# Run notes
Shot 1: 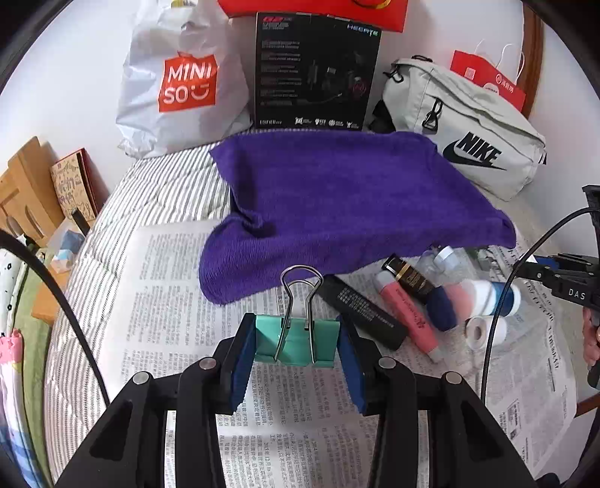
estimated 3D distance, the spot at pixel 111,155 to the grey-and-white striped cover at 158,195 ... 39.5 cm.
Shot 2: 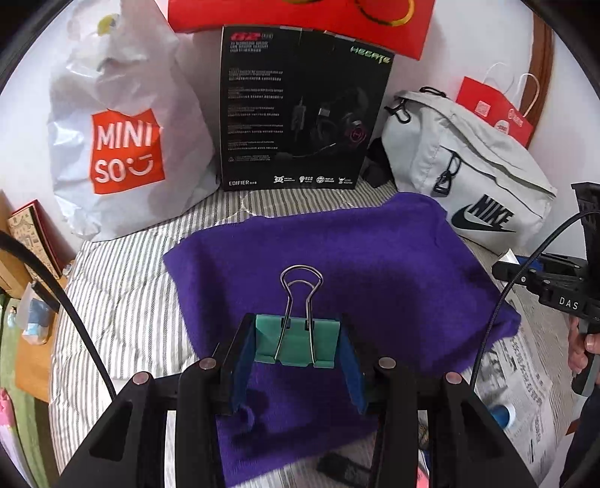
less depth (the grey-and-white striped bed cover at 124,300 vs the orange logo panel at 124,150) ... The orange logo panel.
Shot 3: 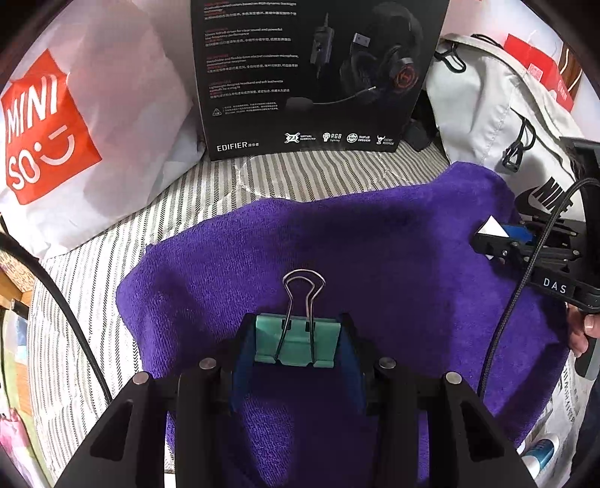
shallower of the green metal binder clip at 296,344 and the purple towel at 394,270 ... The green metal binder clip.
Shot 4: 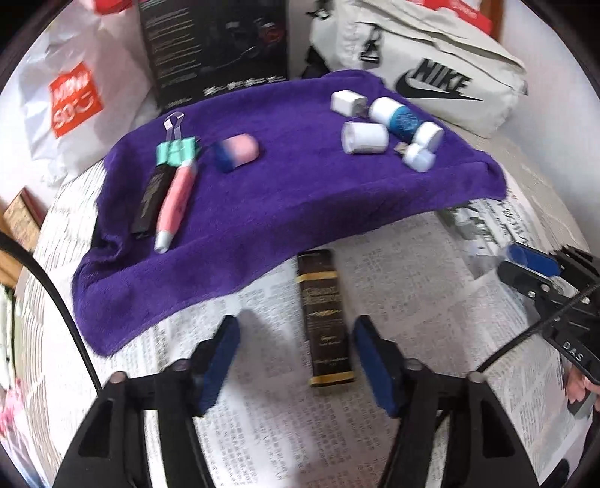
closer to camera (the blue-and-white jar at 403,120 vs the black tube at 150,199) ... The black tube.
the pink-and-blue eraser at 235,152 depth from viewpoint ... 16.8 cm.
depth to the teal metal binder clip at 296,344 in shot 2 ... 10.6 cm.
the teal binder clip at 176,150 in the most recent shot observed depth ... 17.7 cm.
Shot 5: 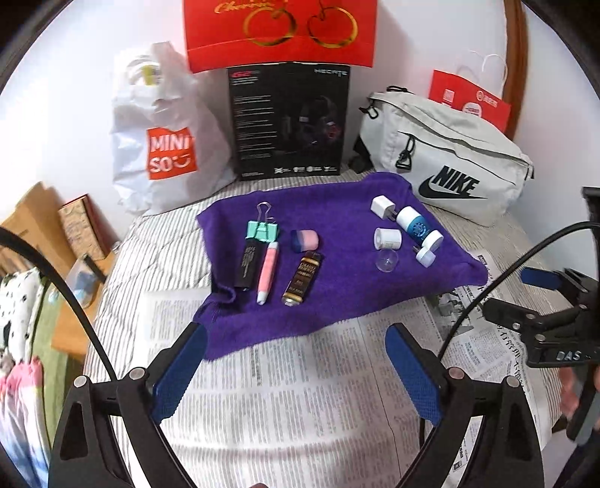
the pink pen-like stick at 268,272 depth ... 26.7 cm.
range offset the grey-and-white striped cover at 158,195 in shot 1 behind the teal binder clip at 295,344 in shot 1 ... 14.6 cm.
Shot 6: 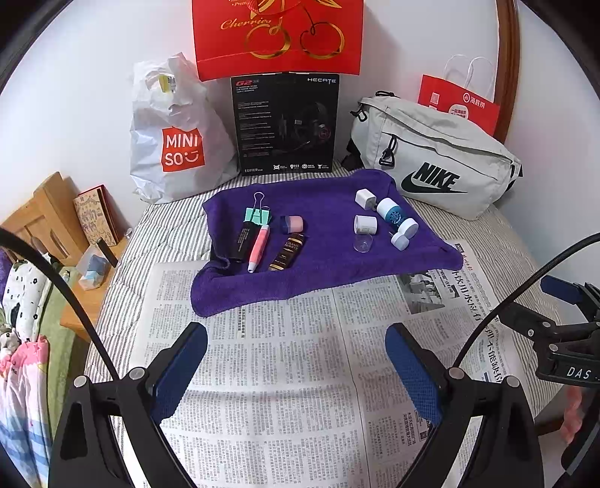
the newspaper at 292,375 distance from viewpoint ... 22.1 cm.
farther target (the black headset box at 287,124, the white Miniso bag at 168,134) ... The black headset box.
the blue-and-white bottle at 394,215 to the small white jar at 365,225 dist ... 5.8 cm.
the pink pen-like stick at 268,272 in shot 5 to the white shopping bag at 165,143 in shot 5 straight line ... 25.3 cm.
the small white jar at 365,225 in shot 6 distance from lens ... 33.8 cm.
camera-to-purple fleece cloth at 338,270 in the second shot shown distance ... 24.1 cm.
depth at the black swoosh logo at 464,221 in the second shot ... 29.2 cm.
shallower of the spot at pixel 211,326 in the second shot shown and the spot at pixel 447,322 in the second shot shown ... The spot at pixel 211,326 in the second shot shown.
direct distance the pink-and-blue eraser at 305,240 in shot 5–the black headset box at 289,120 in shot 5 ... 23.0 cm.
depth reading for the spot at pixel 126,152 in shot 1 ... 29.3 cm.
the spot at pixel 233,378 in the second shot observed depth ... 6.9 cm.
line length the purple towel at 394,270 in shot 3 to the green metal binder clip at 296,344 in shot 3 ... 8.5 cm.
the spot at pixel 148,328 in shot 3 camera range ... 9.1 cm.
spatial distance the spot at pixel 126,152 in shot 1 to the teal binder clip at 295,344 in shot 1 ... 42.5 cm.
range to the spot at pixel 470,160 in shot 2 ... 24.3 cm.
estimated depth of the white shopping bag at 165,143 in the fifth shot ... 27.4 cm.
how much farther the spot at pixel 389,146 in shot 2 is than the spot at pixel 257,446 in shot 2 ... 20.5 cm.
